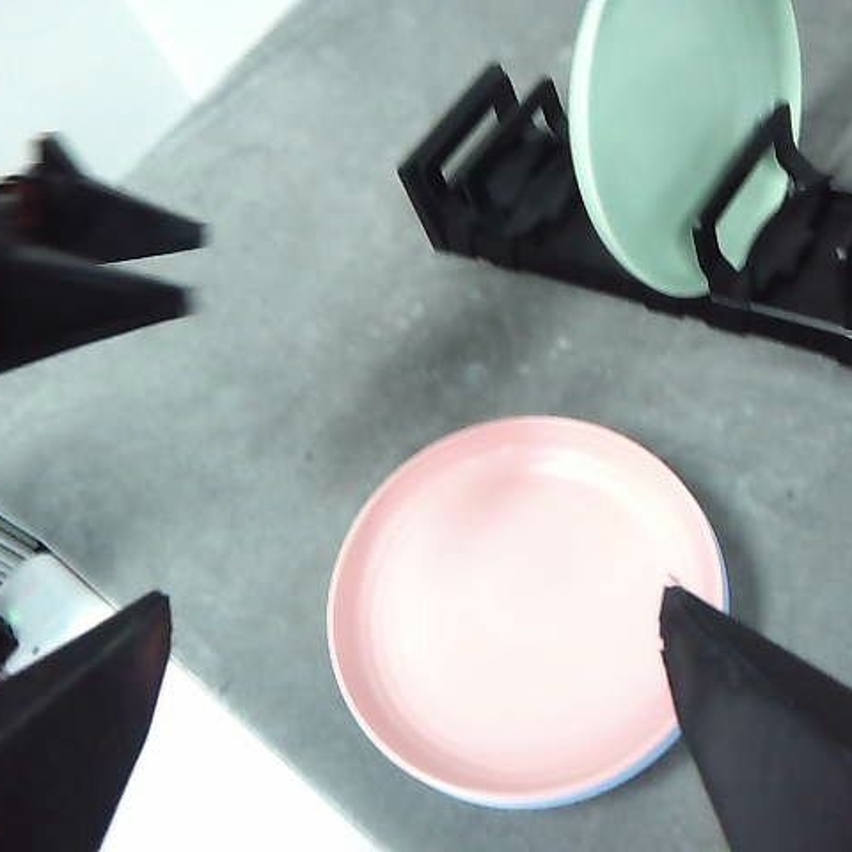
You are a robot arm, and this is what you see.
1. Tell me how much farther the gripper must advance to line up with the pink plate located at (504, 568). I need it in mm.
Approximately 278 millimeters.
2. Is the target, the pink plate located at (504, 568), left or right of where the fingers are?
For the pink plate located at (504, 568), it's right.
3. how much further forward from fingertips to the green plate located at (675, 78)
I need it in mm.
383 millimeters along the approach axis.
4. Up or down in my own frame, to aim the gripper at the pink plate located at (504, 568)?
Move down.
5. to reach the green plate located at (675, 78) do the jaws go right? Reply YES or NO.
YES
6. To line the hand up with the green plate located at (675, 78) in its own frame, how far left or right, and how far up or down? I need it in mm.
Move 145 millimeters right and 89 millimeters up.
